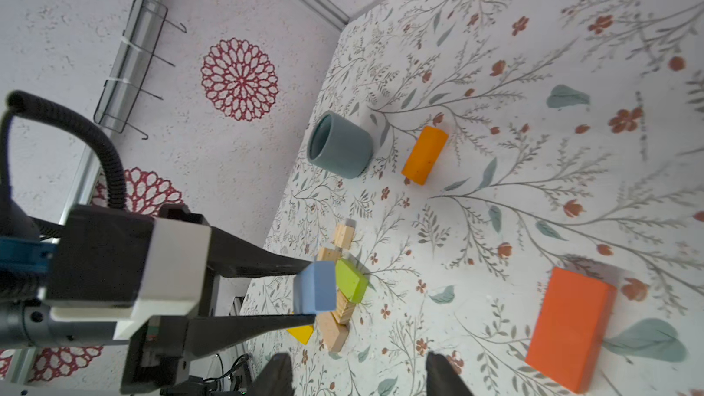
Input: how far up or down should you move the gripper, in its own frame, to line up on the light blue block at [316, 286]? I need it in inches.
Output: Move the gripper 1.6 inches down.
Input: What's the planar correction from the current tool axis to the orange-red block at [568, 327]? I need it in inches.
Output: Move 4.8 inches to the right and 1.9 inches down.
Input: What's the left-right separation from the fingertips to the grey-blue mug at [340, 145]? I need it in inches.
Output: Close to 0.8 inches to the left.
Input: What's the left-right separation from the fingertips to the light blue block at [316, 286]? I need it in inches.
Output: Close to 1.0 inches to the left.
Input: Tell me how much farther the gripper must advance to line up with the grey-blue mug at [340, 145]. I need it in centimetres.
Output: 32.7 centimetres from the fingertips.
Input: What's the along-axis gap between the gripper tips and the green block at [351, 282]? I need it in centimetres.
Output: About 21.6 centimetres.
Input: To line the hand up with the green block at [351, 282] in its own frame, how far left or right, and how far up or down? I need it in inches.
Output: To center the green block at [351, 282] on the tool axis, the gripper moves 0.2 inches to the left and 6.0 inches down.
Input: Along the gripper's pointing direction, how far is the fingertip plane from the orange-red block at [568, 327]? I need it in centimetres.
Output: The orange-red block at [568, 327] is 5.7 centimetres ahead.
